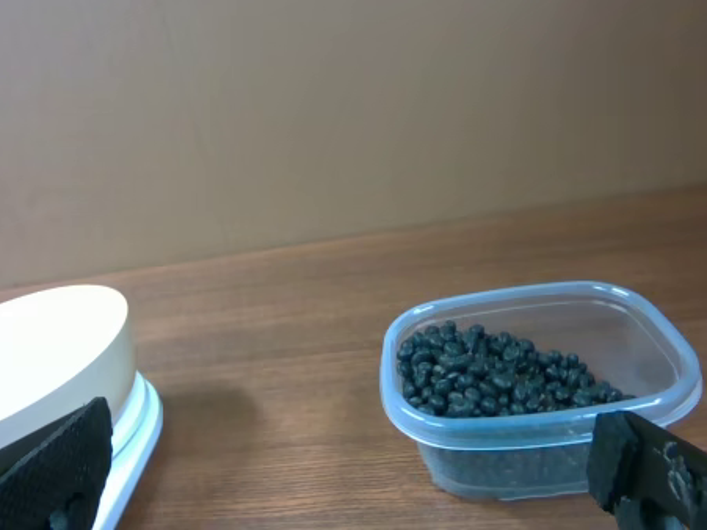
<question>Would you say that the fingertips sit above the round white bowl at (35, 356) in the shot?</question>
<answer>No.</answer>
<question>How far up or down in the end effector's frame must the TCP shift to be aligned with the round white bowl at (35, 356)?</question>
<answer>Down by 16.7 cm.</answer>
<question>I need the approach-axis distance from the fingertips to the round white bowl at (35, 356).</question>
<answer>24.5 cm.</answer>
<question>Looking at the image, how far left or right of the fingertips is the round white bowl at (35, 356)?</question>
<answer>Left by 25.1 cm.</answer>
